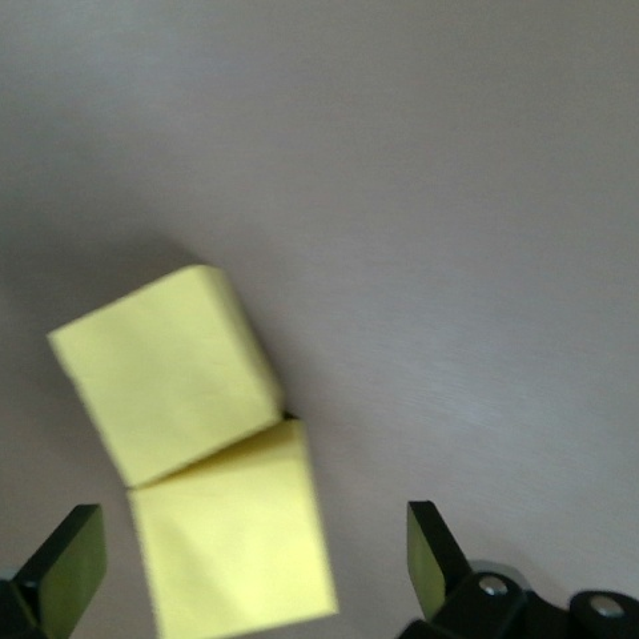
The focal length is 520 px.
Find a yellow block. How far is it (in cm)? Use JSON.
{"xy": [229, 529], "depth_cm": 17.9}
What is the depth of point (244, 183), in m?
0.233
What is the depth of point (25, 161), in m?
0.229
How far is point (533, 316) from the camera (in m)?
0.239
